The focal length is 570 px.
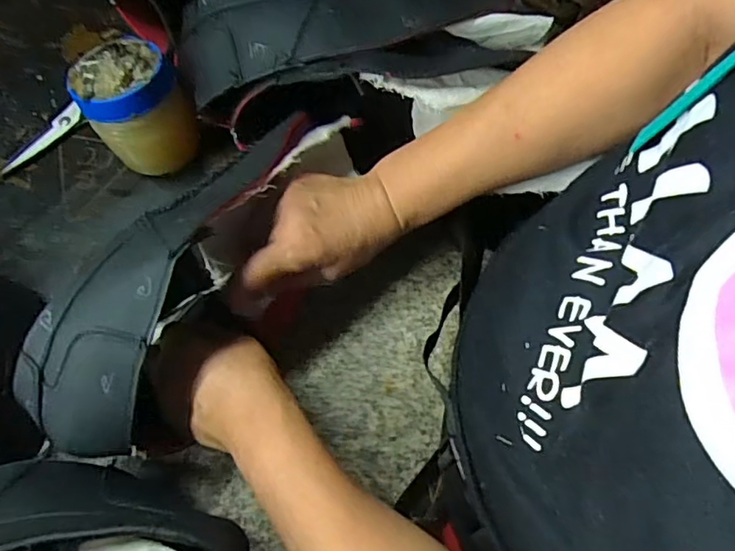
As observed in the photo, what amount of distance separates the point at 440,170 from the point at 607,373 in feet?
0.650

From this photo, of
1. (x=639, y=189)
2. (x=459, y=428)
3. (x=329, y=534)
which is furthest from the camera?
(x=459, y=428)

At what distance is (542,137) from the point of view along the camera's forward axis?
13.44 inches

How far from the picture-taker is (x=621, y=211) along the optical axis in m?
0.267

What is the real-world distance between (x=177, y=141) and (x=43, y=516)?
0.966ft

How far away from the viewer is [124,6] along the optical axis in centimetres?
46.3

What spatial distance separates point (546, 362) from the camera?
0.871 feet

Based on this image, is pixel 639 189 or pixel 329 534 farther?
pixel 329 534

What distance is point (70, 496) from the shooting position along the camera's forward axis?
0.326 m

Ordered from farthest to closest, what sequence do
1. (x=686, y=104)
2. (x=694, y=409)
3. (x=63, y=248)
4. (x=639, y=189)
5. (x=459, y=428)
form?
(x=63, y=248) → (x=459, y=428) → (x=639, y=189) → (x=686, y=104) → (x=694, y=409)

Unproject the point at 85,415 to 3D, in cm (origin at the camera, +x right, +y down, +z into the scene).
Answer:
(-16.9, 8.4, 34.1)

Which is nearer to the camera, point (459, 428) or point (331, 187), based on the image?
point (459, 428)

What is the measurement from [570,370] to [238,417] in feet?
0.630

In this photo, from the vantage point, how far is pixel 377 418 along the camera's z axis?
425 millimetres

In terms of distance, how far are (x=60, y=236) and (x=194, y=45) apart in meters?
0.204

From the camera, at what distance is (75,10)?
599 millimetres

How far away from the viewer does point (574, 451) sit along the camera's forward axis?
0.214 metres

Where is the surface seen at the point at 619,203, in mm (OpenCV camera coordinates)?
(119, -34, 268)

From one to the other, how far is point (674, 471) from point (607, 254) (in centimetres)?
12.8

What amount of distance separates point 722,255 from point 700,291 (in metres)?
0.013

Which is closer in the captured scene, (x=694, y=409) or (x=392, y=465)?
(x=694, y=409)

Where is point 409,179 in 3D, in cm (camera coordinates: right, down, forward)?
(2.8, -6.4, 38.1)

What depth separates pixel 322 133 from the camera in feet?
1.407
